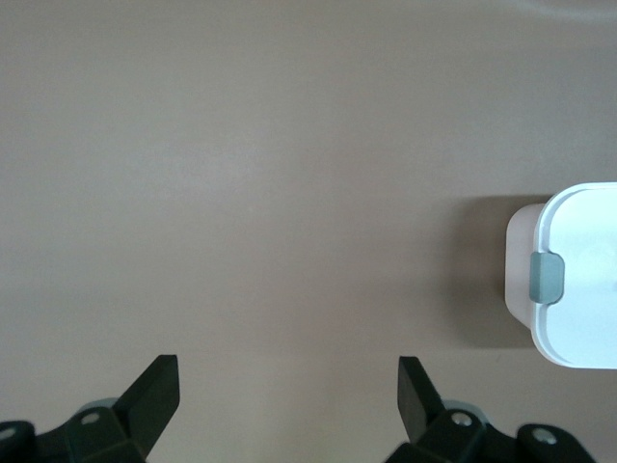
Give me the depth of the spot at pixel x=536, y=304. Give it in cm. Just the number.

47.8

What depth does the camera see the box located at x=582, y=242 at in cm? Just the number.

46.7

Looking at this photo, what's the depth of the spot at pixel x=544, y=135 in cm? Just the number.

60.1

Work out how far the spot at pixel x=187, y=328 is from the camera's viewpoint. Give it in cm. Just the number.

65.4

